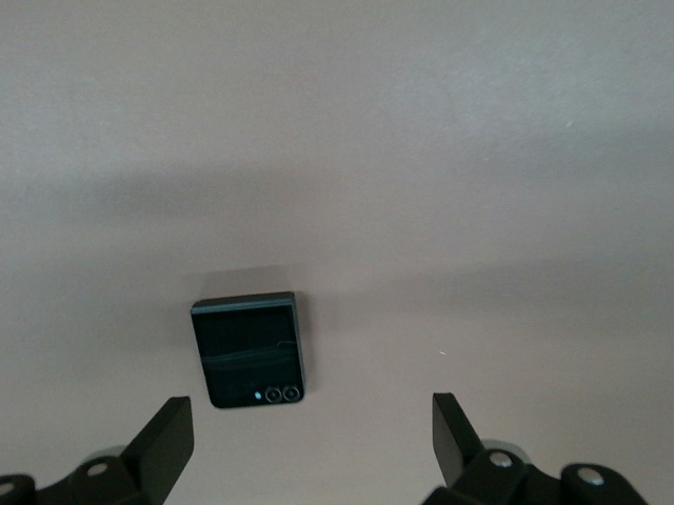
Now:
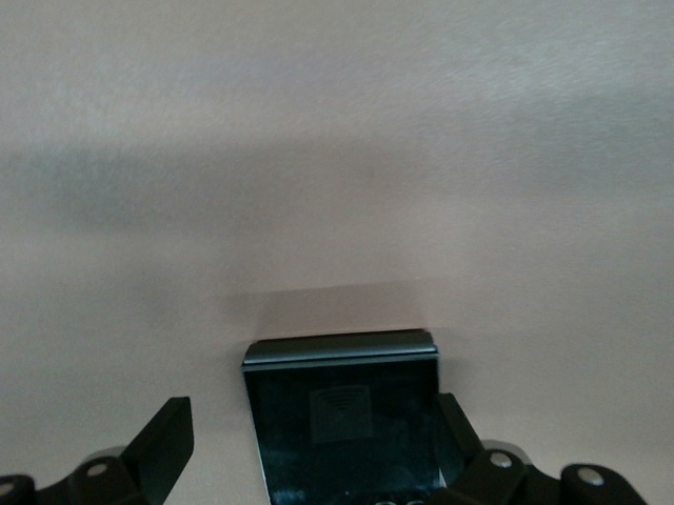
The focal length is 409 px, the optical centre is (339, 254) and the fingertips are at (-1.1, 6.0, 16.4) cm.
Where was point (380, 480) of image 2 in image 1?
[269, 376]
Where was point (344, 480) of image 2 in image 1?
[250, 377]
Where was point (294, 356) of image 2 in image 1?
[218, 306]
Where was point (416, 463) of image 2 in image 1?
[287, 365]
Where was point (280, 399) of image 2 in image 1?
[212, 331]
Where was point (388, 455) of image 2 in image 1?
[272, 361]
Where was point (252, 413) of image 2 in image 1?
[196, 339]
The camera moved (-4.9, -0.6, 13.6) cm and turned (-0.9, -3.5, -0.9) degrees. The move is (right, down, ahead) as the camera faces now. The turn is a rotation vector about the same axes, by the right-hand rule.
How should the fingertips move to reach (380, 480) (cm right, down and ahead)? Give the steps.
Match in image 1: (269, 376)
Lens distortion: small
With the camera's turn undone = (269, 376) rotated by (0.9, 3.5, 0.9) degrees = (293, 367)
Parallax in y = 367 - 480 = -113 px
Pixels from centre = 367 - 254 = 113 px
Depth = (focal length * move down - pixels from centre * move ahead) / parallax = (409 * (-0.6) - 113 * 13.6) / (-113) = (-245.4 - 1536.8) / (-113) = -1782.2 / (-113) = 15.8 cm
Right of the camera = (x - centre x) * depth / focal length = (380 - 339) * 15.8 / 409 = 1.6 cm
Down from the camera = (y - centre y) * depth / focal length = (480 - 254) * 15.8 / 409 = 8.7 cm
From the fingertips = (right, down, depth) - fingertips = (1.6, 8.7, 15.8) - (-1.1, 6.0, 16.4) = (2.7, 2.7, -0.6) cm
Between the fingers? no
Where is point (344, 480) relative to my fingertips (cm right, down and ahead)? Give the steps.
Match in image 1: (250, 377)
Lens distortion: small
With the camera's turn undone = (250, 377) rotated by (0.9, 3.5, 0.9) degrees = (274, 367)
Parallax in y = 367 - 480 = -113 px
Pixels from centre = 367 - 254 = 113 px
Depth = (focal length * move down - pixels from centre * move ahead) / parallax = (409 * (-0.6) - 113 * 13.6) / (-113) = (-245.4 - 1536.8) / (-113) = -1782.2 / (-113) = 15.8 cm
Right of the camera = (x - centre x) * depth / focal length = (344 - 339) * 15.8 / 409 = 0.2 cm
Down from the camera = (y - centre y) * depth / focal length = (480 - 254) * 15.8 / 409 = 8.7 cm
From the fingertips = (right, down, depth) - fingertips = (0.2, 8.7, 15.8) - (-1.1, 6.0, 16.4) = (1.3, 2.7, -0.6) cm
Between the fingers? no
